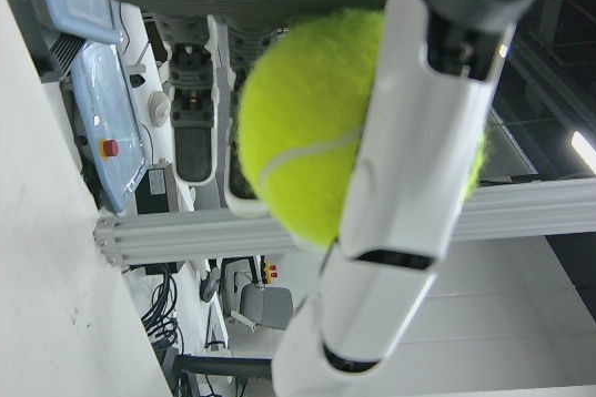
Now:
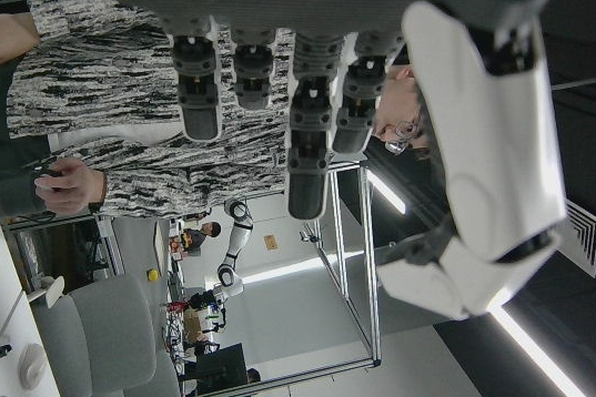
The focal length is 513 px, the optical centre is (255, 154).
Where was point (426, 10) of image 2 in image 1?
on the gripper
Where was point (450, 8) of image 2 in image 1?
on the gripper
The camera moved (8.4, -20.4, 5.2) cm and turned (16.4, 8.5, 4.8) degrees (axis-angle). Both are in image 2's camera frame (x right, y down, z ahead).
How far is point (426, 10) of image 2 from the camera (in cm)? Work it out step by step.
Match in image 1: it moves with the camera, so can't triangulate
Depth by eye ≈ 8.2 cm
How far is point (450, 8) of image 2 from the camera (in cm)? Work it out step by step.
Match in image 1: it moves with the camera, so can't triangulate
Depth by eye ≈ 7.9 cm
